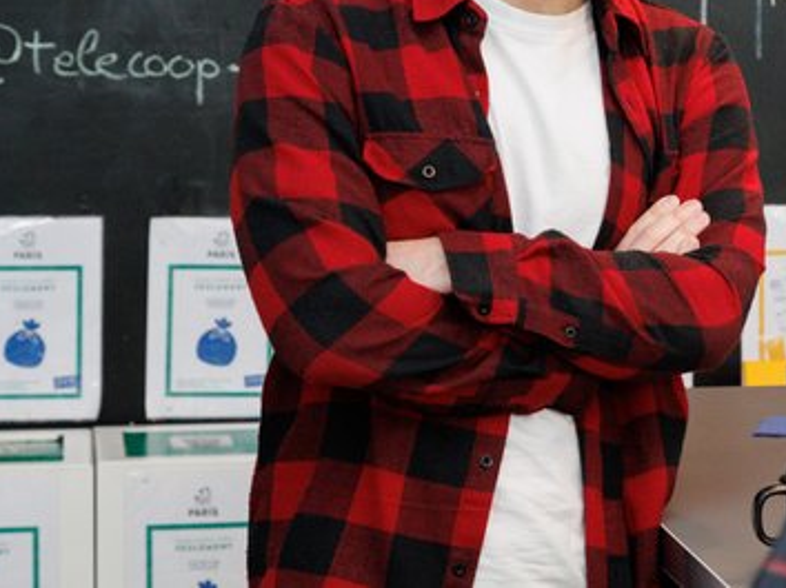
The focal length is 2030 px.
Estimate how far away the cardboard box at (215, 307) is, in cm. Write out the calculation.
Edge pixels: (207, 217), (207, 420)
Physical size ~ 33.4 cm
Apparent size = 420 - 217 = 203 px
Depth = focal length * physical size / apparent size = 2030 * 33.4 / 203 = 334.0 cm
